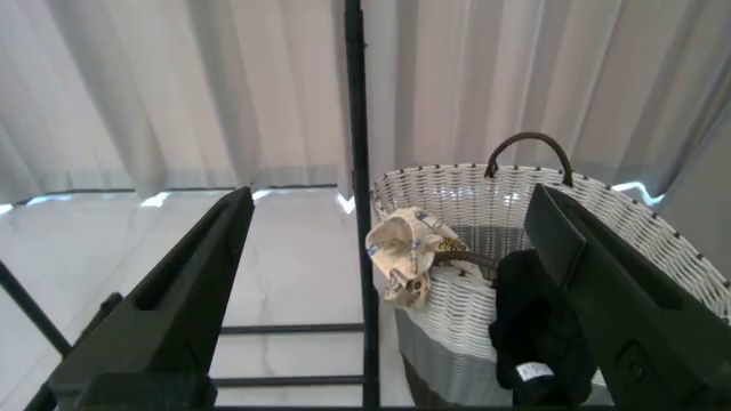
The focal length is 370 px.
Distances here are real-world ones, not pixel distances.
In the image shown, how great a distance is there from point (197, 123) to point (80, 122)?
432 mm

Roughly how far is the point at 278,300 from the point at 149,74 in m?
0.916

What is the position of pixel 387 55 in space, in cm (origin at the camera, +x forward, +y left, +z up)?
(114.8, -7.7, 47.4)

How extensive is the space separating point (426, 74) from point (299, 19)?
1.452 feet

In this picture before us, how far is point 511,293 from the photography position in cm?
40.0

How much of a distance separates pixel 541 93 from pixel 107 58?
4.792ft

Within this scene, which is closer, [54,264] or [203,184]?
[54,264]

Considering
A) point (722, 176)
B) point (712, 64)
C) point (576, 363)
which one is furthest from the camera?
point (712, 64)

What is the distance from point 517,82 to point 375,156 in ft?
1.768

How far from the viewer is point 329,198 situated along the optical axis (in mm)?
1449

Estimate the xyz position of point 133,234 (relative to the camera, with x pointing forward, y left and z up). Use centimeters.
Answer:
(128.7, 80.7, -9.5)

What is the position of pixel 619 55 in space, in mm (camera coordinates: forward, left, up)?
(1151, -811, 482)

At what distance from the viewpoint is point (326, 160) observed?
1.465 meters

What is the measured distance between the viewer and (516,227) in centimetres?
75.7

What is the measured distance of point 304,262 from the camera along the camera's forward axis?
3.821ft

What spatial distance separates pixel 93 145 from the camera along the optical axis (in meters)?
1.427

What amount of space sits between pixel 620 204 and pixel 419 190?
0.345 meters

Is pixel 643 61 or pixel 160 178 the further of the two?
pixel 160 178

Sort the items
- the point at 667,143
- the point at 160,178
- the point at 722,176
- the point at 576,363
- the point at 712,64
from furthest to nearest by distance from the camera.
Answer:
the point at 160,178 → the point at 667,143 → the point at 712,64 → the point at 722,176 → the point at 576,363

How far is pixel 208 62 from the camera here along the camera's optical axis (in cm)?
119.9

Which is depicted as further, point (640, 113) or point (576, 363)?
point (640, 113)

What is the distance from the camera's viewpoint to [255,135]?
140.3 centimetres

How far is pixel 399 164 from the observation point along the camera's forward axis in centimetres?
140.9
